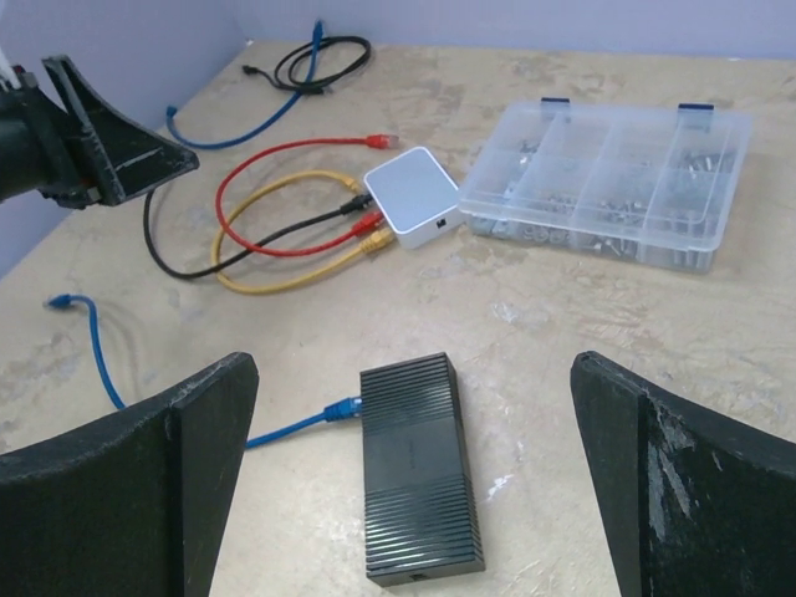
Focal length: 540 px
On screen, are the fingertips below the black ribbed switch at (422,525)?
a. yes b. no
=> b
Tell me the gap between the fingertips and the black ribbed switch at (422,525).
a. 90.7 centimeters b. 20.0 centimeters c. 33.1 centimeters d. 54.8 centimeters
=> b
